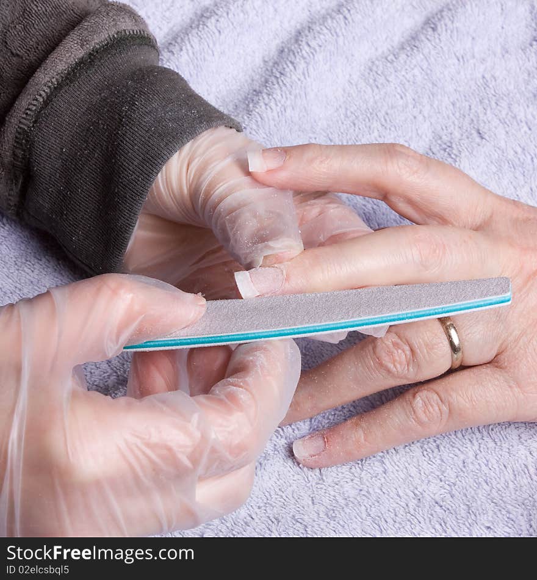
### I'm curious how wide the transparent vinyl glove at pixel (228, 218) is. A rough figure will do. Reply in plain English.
A grasp on the transparent vinyl glove at pixel (228, 218) requires a jaw opening of about 9 centimeters.

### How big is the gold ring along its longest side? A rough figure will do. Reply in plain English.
From one end to the other, the gold ring is roughly 2 centimeters.

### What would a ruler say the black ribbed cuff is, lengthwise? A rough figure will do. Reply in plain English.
In real life, the black ribbed cuff is about 9 centimeters long.

